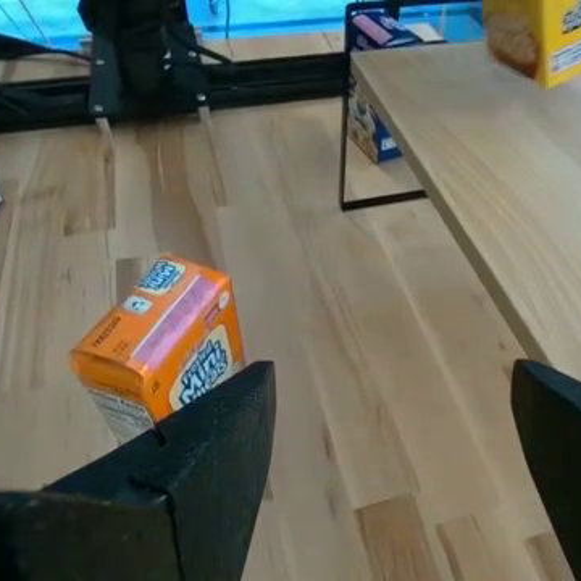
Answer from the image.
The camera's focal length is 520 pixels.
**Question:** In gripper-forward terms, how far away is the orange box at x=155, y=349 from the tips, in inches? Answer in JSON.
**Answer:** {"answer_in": 4.5}

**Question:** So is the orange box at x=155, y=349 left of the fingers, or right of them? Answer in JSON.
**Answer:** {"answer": "left"}

